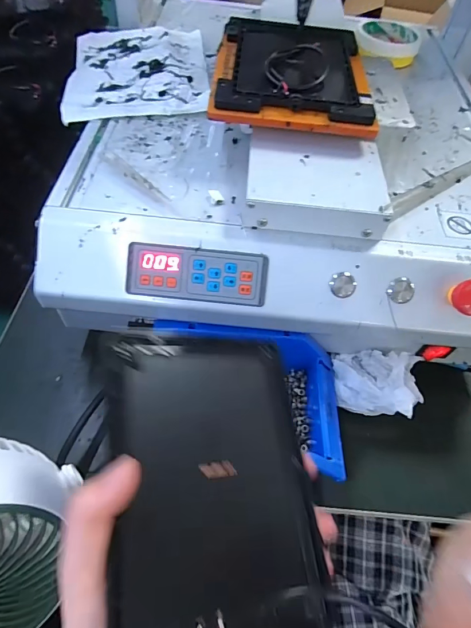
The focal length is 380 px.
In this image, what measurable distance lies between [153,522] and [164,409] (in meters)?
0.056

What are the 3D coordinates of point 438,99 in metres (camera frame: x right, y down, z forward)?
(0.259, -0.273, 0.486)

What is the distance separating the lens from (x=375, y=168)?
33.9cm

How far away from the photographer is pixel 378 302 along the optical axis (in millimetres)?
319

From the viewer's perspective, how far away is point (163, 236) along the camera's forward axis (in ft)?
1.035

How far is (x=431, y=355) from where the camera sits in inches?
14.71

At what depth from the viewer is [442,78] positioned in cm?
52.6

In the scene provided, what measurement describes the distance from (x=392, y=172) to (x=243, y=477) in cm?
33.1

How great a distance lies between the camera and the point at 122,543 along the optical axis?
6.61 inches

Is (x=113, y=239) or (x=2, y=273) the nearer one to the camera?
(x=113, y=239)

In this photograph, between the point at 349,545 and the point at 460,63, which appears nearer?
the point at 349,545

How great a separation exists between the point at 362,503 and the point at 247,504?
0.209 meters

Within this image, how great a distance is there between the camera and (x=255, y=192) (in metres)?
0.307

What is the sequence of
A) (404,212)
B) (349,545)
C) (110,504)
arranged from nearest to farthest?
(110,504) < (404,212) < (349,545)

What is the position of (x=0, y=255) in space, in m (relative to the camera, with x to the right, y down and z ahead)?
(-0.278, -0.069, 0.450)

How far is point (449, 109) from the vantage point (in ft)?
1.560

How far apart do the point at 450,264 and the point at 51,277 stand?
1.091ft

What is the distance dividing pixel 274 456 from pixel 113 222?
22.3cm

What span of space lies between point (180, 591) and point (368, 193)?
301mm

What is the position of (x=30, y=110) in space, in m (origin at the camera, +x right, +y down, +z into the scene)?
(-0.272, -0.270, 0.504)

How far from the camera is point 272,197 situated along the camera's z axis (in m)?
0.304

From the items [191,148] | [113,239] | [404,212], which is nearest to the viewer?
[113,239]
